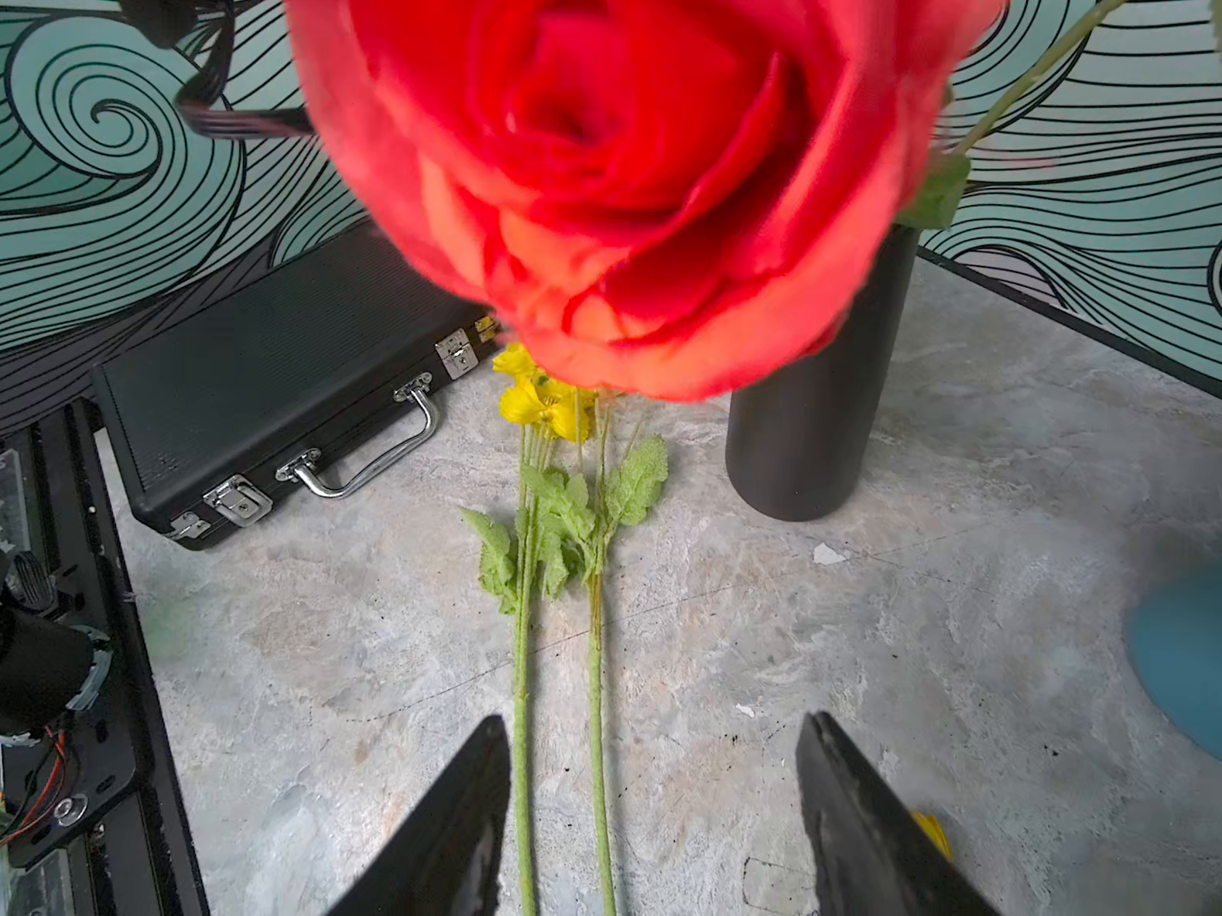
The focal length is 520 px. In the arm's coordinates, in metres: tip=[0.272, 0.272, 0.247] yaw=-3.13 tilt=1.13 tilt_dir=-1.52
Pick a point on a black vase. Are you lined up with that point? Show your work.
Black vase: pixel (803, 418)
Spot straight below the gripper: (676, 836)
Offset right in the image: about 0.082 m
Offset up in the image: about 0.182 m
Image right, in the arm's axes = (cos(yaw), sin(yaw)) = (cos(-3.13), sin(-3.13)) = (-1.000, -0.012)
Image up, in the arm's axes = (-sin(yaw), cos(yaw)) = (0.012, -1.000)
Move = offset right * image right + offset up * image up = 0.082 * (-1.000, -0.012) + 0.182 * (0.012, -1.000) = (-0.080, -0.183) m
Goal = tip + move = (0.272, 0.272) + (-0.080, -0.183) = (0.192, 0.089) m
Length of the move = sqrt((-0.080)^2 + (-0.183)^2) = 0.200 m
Lined up (within 0.02 m)? 0.200 >= 0.02, so no
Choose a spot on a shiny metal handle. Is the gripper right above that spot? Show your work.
Shiny metal handle: pixel (416, 391)
Spot straight below the gripper: (676, 836)
Offset right in the image: about -0.218 m
Offset up in the image: about 0.294 m
Image right, in the arm's axes = (cos(yaw), sin(yaw)) = (cos(-3.13), sin(-3.13)) = (-1.000, -0.012)
Image up, in the arm's axes = (-sin(yaw), cos(yaw)) = (0.012, -1.000)
Move = offset right * image right + offset up * image up = -0.218 * (-1.000, -0.012) + 0.294 * (0.012, -1.000) = (0.222, -0.291) m
Goal = tip + move = (0.272, 0.272) + (0.222, -0.291) = (0.494, -0.019) m
Length of the move = sqrt(0.222^2 + (-0.291)^2) = 0.366 m
Lined up (within 0.02 m)? 0.366 >= 0.02, so no
